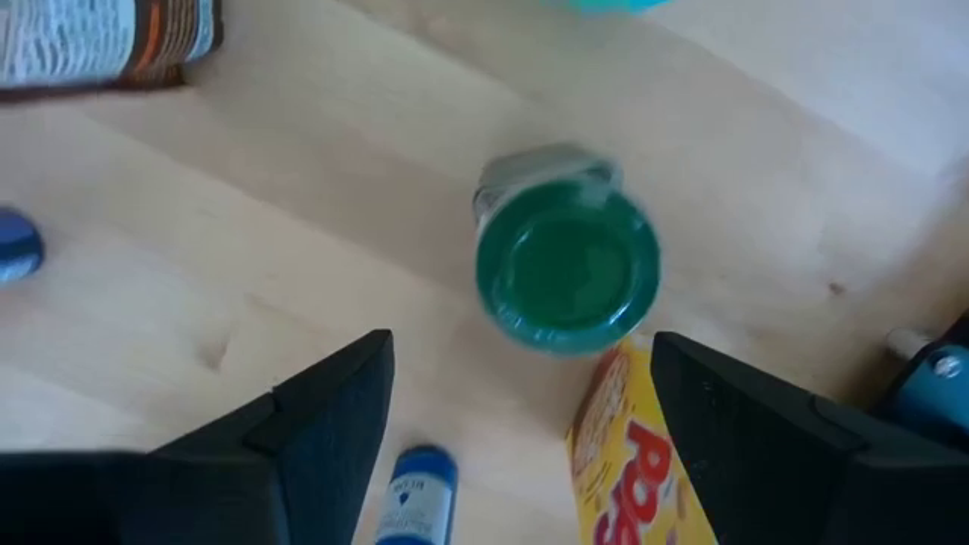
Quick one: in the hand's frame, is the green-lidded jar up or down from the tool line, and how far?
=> up 1.5 cm
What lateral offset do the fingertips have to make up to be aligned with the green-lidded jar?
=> right 0.9 cm
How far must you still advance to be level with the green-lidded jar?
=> 1.2 cm
